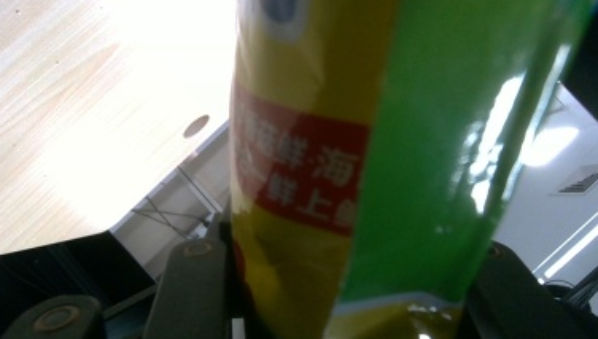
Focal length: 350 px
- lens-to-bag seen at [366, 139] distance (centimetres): 4.9
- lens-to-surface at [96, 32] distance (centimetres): 24.4
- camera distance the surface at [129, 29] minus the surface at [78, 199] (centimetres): -19.3
